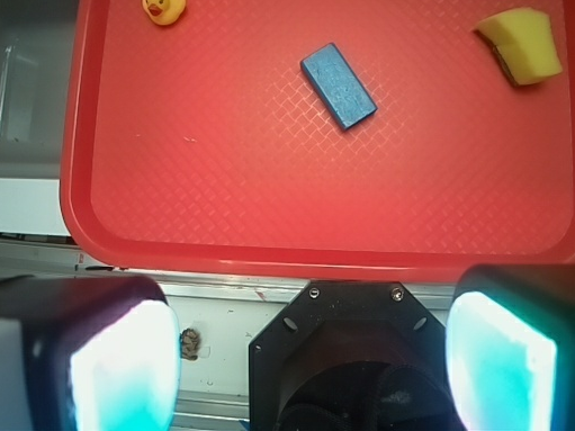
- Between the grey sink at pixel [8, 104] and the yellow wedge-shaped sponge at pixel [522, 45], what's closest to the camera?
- the yellow wedge-shaped sponge
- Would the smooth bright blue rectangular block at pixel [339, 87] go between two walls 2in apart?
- yes
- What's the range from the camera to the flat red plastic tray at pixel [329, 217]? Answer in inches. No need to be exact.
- approximately 11in
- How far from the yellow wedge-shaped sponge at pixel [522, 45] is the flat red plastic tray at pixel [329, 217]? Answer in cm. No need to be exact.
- approximately 19cm
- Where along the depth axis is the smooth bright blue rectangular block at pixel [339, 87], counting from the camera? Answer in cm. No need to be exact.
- approximately 27cm
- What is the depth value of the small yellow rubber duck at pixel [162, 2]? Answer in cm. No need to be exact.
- approximately 28cm
